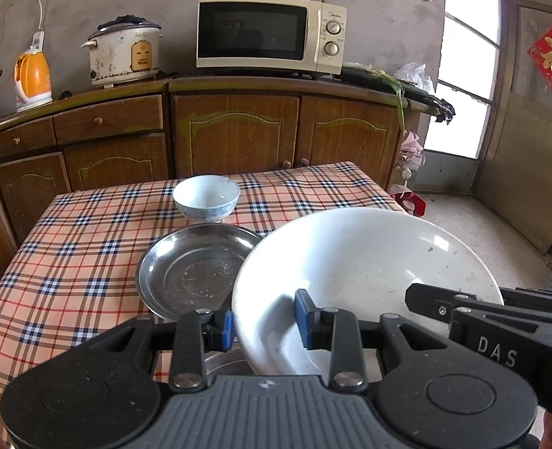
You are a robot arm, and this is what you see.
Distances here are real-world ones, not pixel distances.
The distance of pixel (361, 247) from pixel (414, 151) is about 42.6 in.
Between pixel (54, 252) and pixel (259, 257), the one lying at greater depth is pixel (54, 252).
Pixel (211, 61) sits 27.6 in from the camera.
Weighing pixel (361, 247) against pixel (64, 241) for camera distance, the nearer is pixel (361, 247).
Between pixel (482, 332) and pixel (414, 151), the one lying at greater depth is pixel (414, 151).
